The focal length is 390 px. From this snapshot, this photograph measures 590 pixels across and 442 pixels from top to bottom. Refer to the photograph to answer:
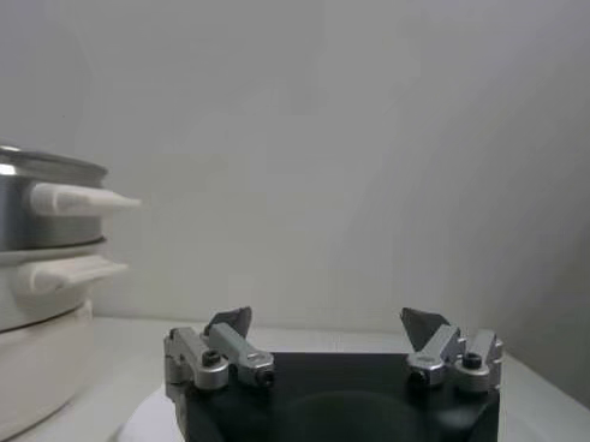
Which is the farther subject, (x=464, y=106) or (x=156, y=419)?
(x=464, y=106)

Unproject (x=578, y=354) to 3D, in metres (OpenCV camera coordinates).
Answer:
(0.463, 0.219, 0.619)

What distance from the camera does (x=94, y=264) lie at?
335 mm

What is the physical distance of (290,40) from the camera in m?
0.627

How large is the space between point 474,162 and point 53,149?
685mm

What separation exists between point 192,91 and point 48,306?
0.426 meters

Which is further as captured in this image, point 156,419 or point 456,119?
point 456,119

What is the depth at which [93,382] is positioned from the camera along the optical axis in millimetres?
418

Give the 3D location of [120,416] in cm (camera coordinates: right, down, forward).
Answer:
(-15.7, 17.6, 35.7)

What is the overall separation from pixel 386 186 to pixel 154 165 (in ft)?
1.240

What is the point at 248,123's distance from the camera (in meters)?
0.638

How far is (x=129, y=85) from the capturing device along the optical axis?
649 mm

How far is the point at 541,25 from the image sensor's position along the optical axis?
1.961 feet

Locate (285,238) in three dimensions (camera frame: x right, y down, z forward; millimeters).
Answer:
(-15, 28, 640)

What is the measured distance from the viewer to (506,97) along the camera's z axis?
1.992 feet

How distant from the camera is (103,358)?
0.486m

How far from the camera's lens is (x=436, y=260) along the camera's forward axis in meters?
0.626

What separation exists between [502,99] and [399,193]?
22.1 centimetres

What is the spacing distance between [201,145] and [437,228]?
0.405 m

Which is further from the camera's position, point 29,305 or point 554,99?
point 554,99

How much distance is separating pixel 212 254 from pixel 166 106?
25.1cm
